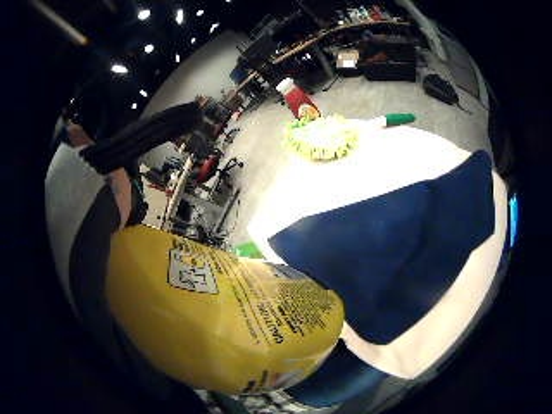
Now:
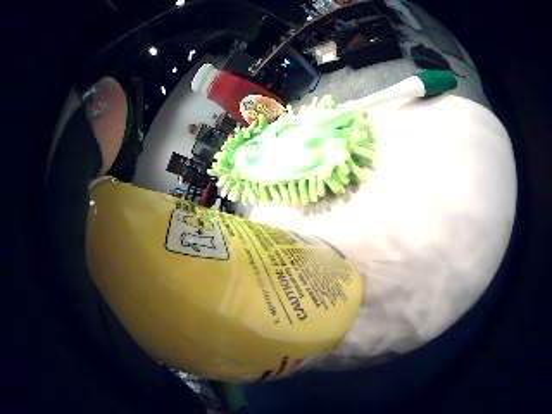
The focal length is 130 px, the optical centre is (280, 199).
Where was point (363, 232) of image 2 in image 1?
[351, 172]
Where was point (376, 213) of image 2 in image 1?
[356, 166]
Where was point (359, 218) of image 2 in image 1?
[350, 168]
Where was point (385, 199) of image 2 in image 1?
[360, 162]
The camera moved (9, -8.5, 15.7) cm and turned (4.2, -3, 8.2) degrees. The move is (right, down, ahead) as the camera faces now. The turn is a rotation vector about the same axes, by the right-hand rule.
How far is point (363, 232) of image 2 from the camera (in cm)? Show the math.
In image 1: (351, 172)
Lens distortion: too large to triangulate
Depth by eye ≈ 8.6 cm
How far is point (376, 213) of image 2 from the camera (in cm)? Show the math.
In image 1: (356, 166)
Lens distortion: too large to triangulate
Depth by eye ≈ 8.2 cm
